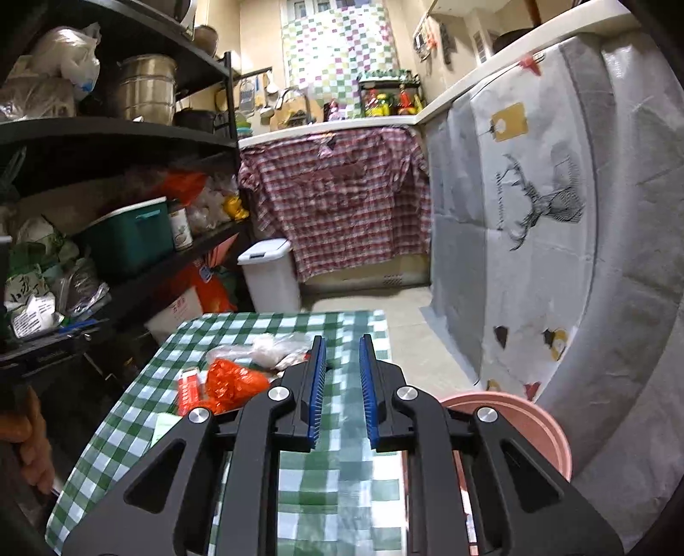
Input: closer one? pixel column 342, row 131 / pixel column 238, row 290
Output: pixel column 342, row 131
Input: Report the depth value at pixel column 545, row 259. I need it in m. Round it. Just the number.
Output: 0.34
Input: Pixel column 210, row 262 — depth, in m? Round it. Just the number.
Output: 0.88
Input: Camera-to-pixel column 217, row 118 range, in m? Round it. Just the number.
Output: 0.93
